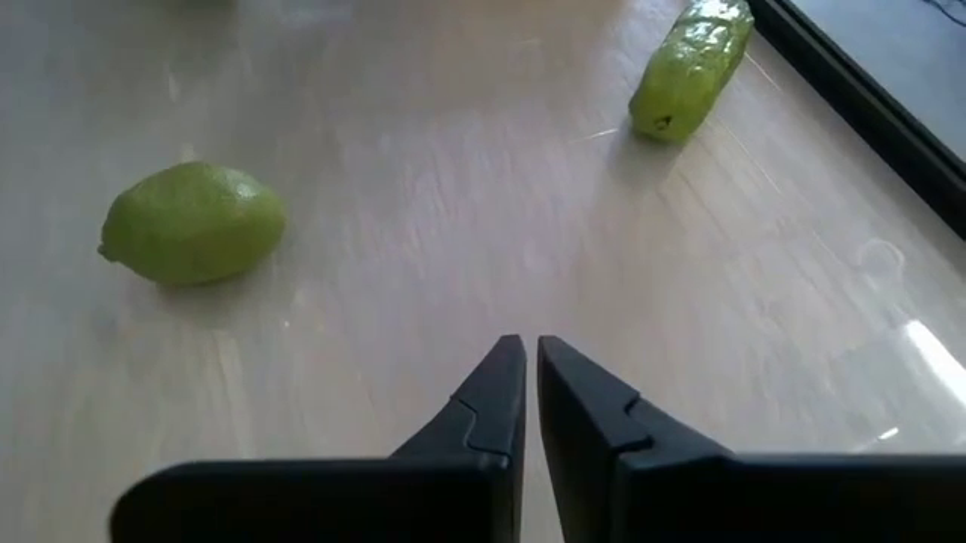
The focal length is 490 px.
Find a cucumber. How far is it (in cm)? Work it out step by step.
Position in the image: (696, 59)
Edge pixels: (659, 47), (724, 86)
Size in pixels = √((724 − 659)² + (86 − 47)²) = 76 px
True size ≈ 3.9 cm
Depth = focal length × true size ÷ size in pixels = 490 × 3.9 ÷ 76 = 25.1 cm
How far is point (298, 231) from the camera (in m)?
0.216
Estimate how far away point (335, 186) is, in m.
0.230
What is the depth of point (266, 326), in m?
0.193
